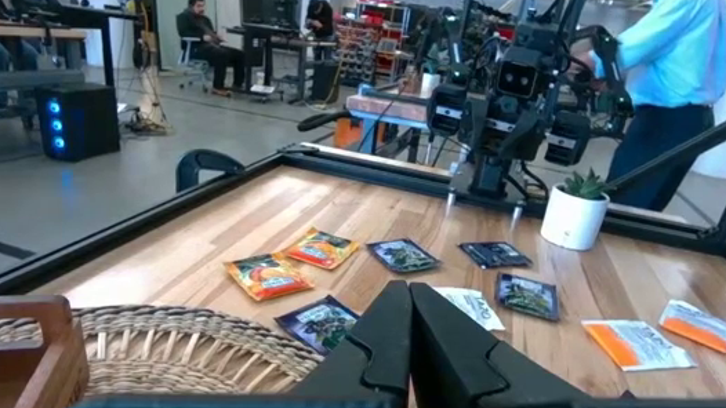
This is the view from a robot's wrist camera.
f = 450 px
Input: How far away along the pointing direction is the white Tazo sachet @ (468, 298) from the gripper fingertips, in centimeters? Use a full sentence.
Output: The white Tazo sachet @ (468, 298) lies ahead of the gripper tips, along the gripper axis, by 31.3 centimeters.
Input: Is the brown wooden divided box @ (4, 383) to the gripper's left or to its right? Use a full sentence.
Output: Horizontally, the brown wooden divided box @ (4, 383) is offset from the gripper to the left.
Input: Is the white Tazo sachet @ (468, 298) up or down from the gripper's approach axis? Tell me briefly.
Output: You'd move down.
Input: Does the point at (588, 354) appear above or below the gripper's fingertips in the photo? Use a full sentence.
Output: The point at (588, 354) appears below the gripper's fingertips in the photo.
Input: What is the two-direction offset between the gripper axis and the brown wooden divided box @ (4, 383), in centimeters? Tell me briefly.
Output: You'd move 24.1 centimeters left and 13.0 centimeters down.
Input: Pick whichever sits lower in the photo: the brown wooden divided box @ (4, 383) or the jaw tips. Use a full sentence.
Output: The brown wooden divided box @ (4, 383) is lower in the photo.
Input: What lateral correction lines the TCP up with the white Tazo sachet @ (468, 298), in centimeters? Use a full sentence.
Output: The side-to-side move that centers the gripper on the white Tazo sachet @ (468, 298) is 8.6 centimeters right.
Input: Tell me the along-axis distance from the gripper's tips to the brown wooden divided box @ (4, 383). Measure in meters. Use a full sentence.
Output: The along-axis distance from the fingertips to the brown wooden divided box @ (4, 383) works out to 0.129 meters.
